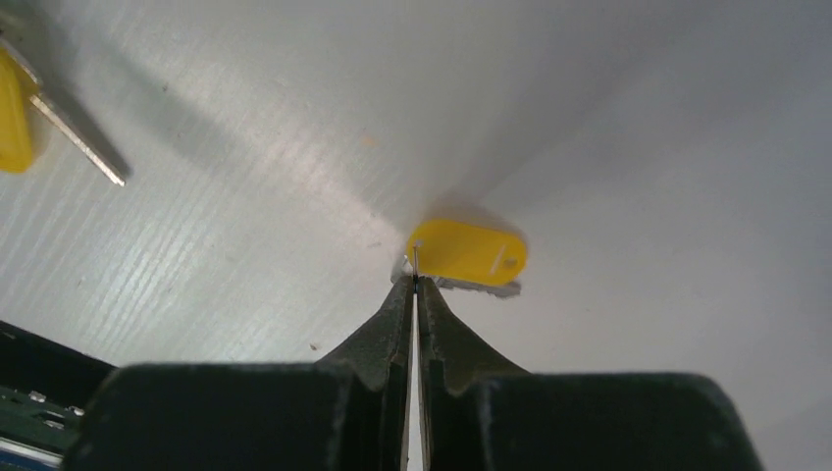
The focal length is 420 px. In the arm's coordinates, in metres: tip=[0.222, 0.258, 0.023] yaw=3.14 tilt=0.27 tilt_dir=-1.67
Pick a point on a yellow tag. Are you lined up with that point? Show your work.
Yellow tag: pixel (472, 254)
Where the gripper would land: (413, 258)
Error right in the picture ≈ 0.022 m
Error up in the picture ≈ 0.001 m
Picture right, in the arm's axes = (cos(yaw), sin(yaw)) = (cos(3.14), sin(3.14)) = (-1.000, 0.002)
Picture up, in the arm's axes = (-sin(yaw), cos(yaw)) = (-0.002, -1.000)
Move = error right · picture right + error up · picture up = 0.022 · (-1.000, 0.002) + 0.001 · (-0.002, -1.000) = (-0.022, -0.001) m
Target = tip + move = (0.222, 0.258) + (-0.022, -0.001) = (0.200, 0.257) m
Distance to move = √((-0.022)² + (-0.001)²) = 0.022 m
Lined up (within 0.02 m)? 0.022 ≥ 0.02, so no
